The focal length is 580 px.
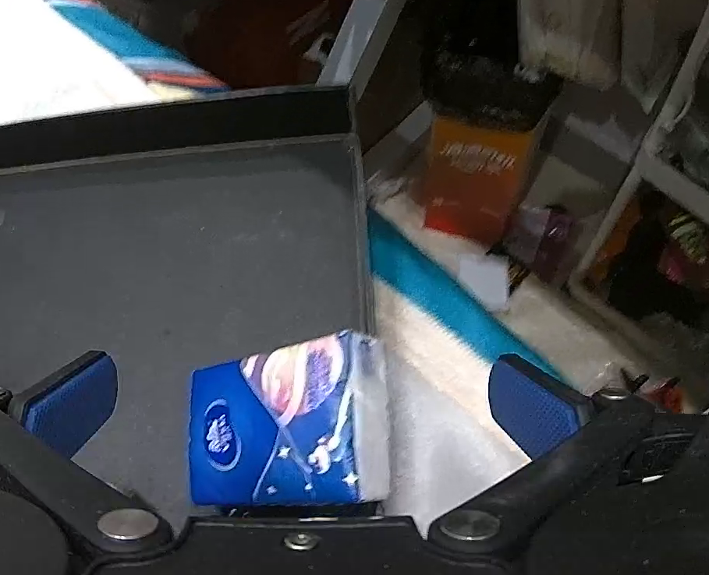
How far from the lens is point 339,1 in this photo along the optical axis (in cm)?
64.4

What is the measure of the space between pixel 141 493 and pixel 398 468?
0.097m

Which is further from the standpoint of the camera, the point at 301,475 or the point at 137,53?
the point at 137,53

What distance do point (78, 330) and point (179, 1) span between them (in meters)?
0.296

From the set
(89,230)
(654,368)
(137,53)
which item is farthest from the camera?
(654,368)

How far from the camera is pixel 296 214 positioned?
249 millimetres

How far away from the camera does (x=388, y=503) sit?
0.193m

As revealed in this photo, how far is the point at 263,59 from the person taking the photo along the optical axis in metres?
0.603

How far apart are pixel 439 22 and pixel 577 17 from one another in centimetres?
18.4

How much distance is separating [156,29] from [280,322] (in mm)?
300

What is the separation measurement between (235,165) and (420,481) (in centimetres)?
16.2

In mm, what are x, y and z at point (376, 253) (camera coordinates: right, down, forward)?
(9, -14, 241)

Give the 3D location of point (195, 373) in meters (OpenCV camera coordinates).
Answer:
(-0.057, 0.032, 0.202)

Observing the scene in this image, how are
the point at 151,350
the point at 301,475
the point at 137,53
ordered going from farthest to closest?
1. the point at 137,53
2. the point at 151,350
3. the point at 301,475

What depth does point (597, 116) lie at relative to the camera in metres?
0.724

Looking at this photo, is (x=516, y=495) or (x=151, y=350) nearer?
(x=516, y=495)

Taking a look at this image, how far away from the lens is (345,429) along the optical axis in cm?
15.9

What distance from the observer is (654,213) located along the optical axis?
2.168 feet

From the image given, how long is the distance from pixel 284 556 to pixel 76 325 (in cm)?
21.0

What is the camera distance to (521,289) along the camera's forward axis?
778mm

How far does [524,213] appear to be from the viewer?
78.1 cm

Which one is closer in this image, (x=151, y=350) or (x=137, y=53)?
(x=151, y=350)

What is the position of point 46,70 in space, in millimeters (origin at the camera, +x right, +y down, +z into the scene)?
(-187, -130, 299)
